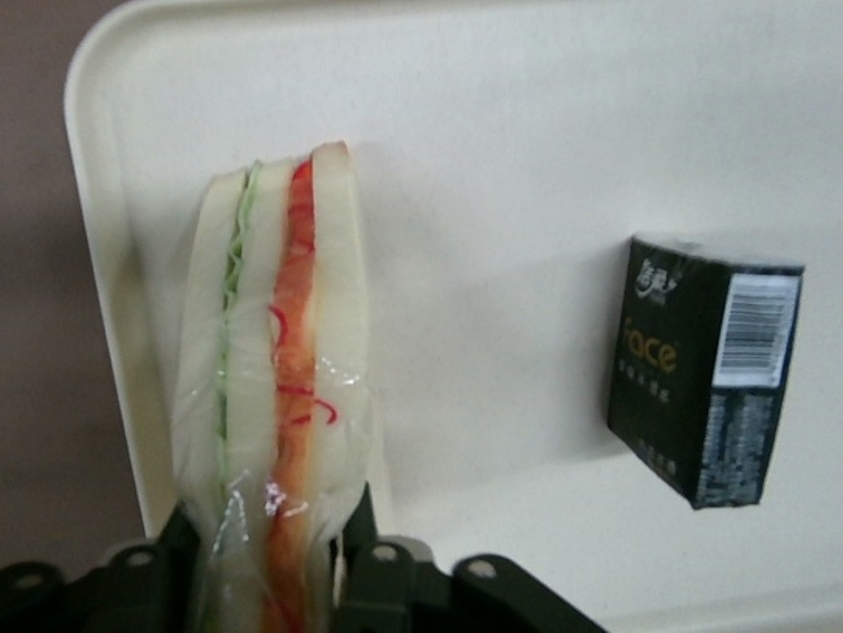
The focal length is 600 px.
Question: If this photo were printed as a transparency, would the black packet at (x=707, y=366) appear on the left or right when viewed face-up?
Answer: Right.

Question: To crop this photo so the black packet at (x=707, y=366) is cut out but the sandwich at (x=271, y=385) stays in, which side should be trimmed: left or right?
Answer: Right.

